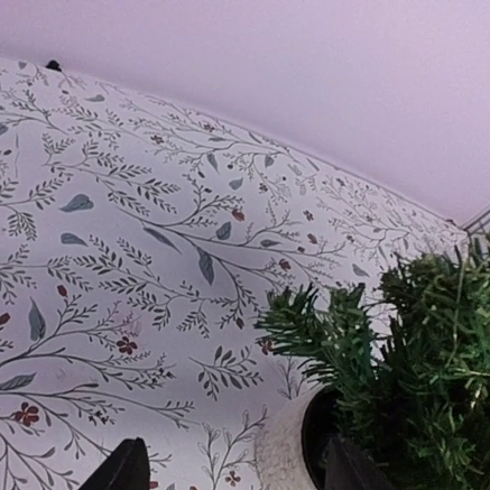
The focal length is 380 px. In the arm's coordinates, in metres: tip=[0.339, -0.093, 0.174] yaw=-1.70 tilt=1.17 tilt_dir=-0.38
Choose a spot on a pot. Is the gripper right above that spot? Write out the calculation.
Pot: at (293, 437)
Where the gripper would land: (103, 483)
Error right in the picture ≈ 0.108 m
Error up in the picture ≈ 0.036 m
Picture right, in the arm's axes = (cos(yaw), sin(yaw)) = (cos(-1.70), sin(-1.70)) = (-0.129, -0.992)
Picture up, in the arm's axes = (-sin(yaw), cos(yaw)) = (0.992, -0.129)
Move = error right * picture right + error up * picture up = 0.108 * (-0.129, -0.992) + 0.036 * (0.992, -0.129) = (0.022, -0.112) m
New position = tip + move = (0.339, -0.093) + (0.022, -0.112) = (0.361, -0.205) m
Length of the move = sqrt(0.022^2 + (-0.112)^2) = 0.114 m
Lined up (within 0.02 m)? 0.114 >= 0.02, so no
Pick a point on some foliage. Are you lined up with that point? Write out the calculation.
Foliage: at (472, 403)
Where the gripper would land: (103, 483)
Error right in the picture ≈ 0.105 m
Error up in the picture ≈ 0.020 m
Picture right, in the arm's axes = (cos(yaw), sin(yaw)) = (cos(-1.70), sin(-1.70)) = (-0.129, -0.992)
Picture up, in the arm's axes = (-sin(yaw), cos(yaw)) = (0.992, -0.129)
Move = error right * picture right + error up * picture up = 0.105 * (-0.129, -0.992) + 0.020 * (0.992, -0.129) = (0.006, -0.107) m
New position = tip + move = (0.339, -0.093) + (0.006, -0.107) = (0.345, -0.200) m
Length of the move = sqrt(0.006^2 + (-0.107)^2) = 0.107 m
Lined up (within 0.02 m)? 0.107 >= 0.02, so no
